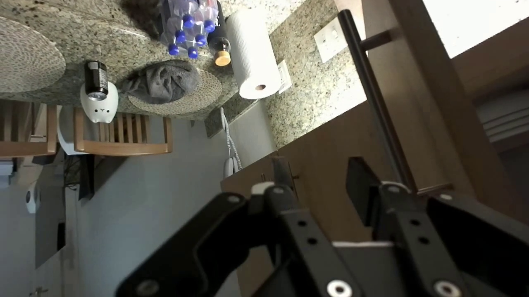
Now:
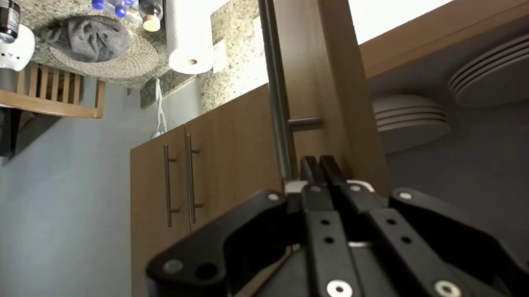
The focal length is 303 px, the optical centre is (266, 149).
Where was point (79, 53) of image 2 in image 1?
[156, 97]
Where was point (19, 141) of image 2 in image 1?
[96, 183]
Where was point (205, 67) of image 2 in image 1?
[273, 89]
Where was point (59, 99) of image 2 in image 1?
[134, 140]
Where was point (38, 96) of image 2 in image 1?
[117, 141]
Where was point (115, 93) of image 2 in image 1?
[180, 127]
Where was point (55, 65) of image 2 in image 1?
[132, 111]
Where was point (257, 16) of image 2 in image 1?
[317, 31]
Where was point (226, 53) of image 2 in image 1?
[289, 72]
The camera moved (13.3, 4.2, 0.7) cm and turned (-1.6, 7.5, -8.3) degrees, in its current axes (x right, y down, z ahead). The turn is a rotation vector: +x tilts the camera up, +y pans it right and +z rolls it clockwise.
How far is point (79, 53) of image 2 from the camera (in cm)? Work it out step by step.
Same point in image 1: (156, 97)
Lens distortion: small
With the camera's turn undone = (156, 97) rotated by (1.6, -7.5, 8.3) degrees = (118, 66)
Parallax in x = 118 − 79 = 39 px
Pixels from centre = 118 − 266 = -148 px
Depth = (focal length × move right − pixels from centre × move ahead) ÷ parallax = (303 × 13.3 − (-148) × 0.7) ÷ 39 = (4029.9 − (-103.6)) ÷ 39 = 4133.5 ÷ 39 = 106.0 cm
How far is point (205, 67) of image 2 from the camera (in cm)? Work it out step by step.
Same point in image 1: (273, 89)
Lens distortion: small
With the camera's turn undone = (273, 89) rotated by (1.6, -7.5, 8.3) degrees = (243, 79)
Parallax in x = 243 − 205 = 38 px
Pixels from centre = 243 − 266 = -23 px
Depth = (focal length × move right − pixels from centre × move ahead) ÷ parallax = (303 × 13.3 − (-23) × 0.7) ÷ 38 = (4029.9 − (-16.1)) ÷ 38 = 4046 ÷ 38 = 106.5 cm
